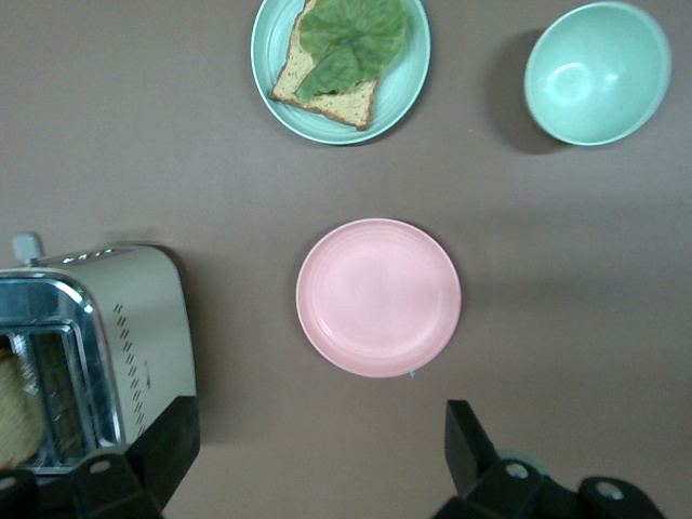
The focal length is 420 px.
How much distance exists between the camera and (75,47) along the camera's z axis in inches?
19.90

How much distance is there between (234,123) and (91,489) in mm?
474

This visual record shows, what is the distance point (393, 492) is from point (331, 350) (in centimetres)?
22.9

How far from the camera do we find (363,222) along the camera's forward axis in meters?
0.50

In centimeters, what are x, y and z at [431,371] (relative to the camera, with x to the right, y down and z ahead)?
(10.7, 14.0, 54.5)

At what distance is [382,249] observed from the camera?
518 millimetres

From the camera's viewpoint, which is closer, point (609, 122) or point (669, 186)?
point (609, 122)

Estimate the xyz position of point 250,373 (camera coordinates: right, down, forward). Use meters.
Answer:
(-0.134, 0.148, 0.567)

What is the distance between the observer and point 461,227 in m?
0.51

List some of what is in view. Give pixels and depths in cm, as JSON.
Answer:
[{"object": "pastel pink plate", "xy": [378, 295], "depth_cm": 53.0}]

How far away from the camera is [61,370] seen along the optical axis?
1.314ft

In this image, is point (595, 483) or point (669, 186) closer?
point (595, 483)

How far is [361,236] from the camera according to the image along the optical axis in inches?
20.28

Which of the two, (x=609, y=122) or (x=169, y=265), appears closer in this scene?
(x=609, y=122)

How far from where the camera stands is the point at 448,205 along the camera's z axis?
50.5 cm

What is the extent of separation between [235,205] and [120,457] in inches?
17.38

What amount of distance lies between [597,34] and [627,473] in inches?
21.13

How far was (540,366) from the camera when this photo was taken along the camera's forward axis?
20.88 inches
